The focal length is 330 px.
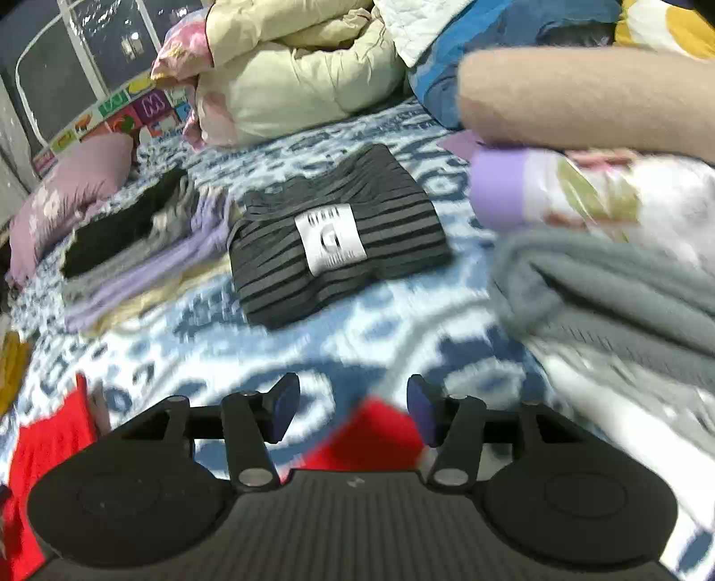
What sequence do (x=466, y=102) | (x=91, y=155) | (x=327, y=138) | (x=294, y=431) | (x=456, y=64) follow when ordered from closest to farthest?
(x=466, y=102), (x=294, y=431), (x=456, y=64), (x=327, y=138), (x=91, y=155)

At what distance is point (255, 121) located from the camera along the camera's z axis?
643 mm

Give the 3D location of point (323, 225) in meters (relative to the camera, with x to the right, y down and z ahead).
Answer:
(-0.024, -0.061, 0.262)

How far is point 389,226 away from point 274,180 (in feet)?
1.129

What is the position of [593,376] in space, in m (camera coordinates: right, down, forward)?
(0.142, 0.044, 0.157)

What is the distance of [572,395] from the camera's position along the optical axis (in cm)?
16.6

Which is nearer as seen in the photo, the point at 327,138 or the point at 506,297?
the point at 506,297

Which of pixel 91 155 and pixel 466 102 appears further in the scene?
pixel 91 155

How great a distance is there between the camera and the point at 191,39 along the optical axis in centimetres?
41.6

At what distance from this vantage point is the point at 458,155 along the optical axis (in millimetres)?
411

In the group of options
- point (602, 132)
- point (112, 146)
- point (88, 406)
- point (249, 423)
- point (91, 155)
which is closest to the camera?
point (249, 423)

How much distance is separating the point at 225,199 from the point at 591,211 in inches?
14.92

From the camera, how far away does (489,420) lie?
0.081 metres

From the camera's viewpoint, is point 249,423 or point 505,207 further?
point 505,207

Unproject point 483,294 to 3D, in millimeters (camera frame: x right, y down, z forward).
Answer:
(101, -6, 248)

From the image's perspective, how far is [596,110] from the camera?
106mm

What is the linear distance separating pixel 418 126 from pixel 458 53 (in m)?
0.162

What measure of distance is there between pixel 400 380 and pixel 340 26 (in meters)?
0.679

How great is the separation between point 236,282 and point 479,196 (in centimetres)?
20.3

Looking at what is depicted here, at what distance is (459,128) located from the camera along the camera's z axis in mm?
462

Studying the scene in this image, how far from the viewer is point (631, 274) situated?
11.4 centimetres

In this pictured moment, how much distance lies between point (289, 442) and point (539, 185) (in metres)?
0.218

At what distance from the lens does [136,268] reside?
336mm
